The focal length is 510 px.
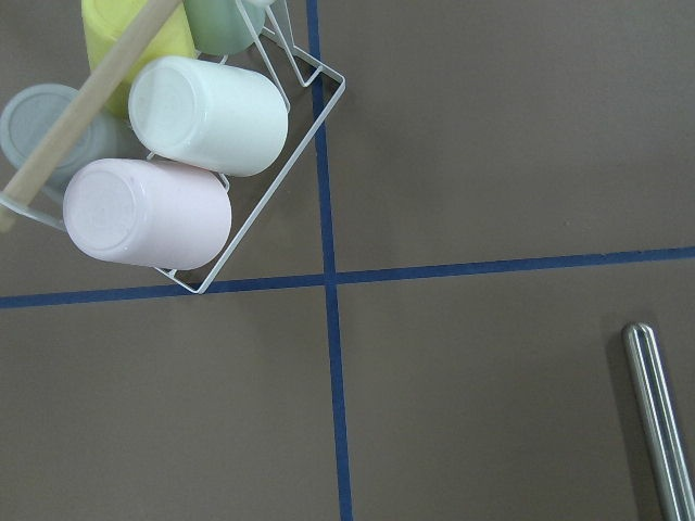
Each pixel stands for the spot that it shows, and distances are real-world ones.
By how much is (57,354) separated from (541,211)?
1.422 feet

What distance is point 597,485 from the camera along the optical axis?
408mm

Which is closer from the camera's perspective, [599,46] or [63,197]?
[63,197]

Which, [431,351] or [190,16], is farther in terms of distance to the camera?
[431,351]

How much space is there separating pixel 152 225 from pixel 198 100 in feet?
0.245

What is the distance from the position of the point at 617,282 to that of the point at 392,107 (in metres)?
0.246

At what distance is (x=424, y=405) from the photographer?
419mm

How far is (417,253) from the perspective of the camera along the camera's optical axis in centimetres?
43.5

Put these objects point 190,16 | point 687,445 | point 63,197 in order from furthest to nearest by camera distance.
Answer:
point 687,445
point 190,16
point 63,197

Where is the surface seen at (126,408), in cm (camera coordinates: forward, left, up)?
(42.3, 18.6, -12.2)

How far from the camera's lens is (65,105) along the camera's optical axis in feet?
0.950

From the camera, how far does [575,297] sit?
42.8cm

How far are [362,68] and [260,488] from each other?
37.3cm

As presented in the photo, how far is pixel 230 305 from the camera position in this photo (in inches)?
17.03

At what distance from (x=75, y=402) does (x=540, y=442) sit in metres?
0.388

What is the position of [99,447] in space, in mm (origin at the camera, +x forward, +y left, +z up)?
(420, 207, -154)

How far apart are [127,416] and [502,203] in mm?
366

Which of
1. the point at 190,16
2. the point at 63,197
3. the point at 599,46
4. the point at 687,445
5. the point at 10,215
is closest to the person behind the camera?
the point at 10,215

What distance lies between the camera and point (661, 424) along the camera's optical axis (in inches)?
15.55

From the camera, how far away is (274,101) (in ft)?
1.116

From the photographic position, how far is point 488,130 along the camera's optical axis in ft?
1.467

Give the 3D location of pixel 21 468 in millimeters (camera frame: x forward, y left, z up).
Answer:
(419, 273, -171)
